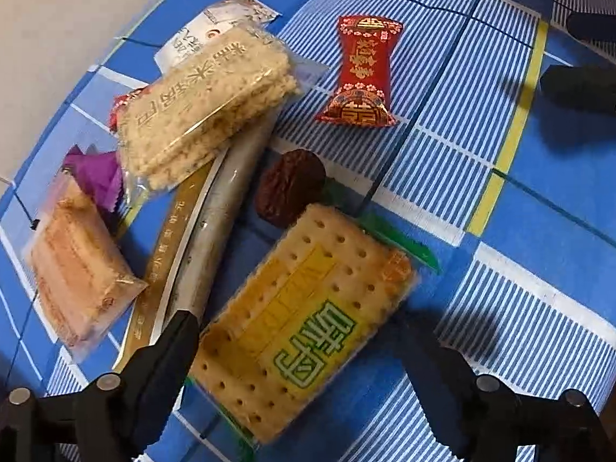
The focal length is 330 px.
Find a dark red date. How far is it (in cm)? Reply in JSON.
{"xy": [290, 185], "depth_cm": 13.0}
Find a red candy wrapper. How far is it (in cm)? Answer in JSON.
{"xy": [363, 70], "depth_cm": 14.1}
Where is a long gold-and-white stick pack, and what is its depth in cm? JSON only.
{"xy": [211, 226], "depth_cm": 14.4}
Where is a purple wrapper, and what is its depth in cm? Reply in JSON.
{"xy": [96, 172], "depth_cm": 16.6}
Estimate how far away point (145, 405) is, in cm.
6.6
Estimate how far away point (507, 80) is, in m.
0.136
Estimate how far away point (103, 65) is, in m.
0.240
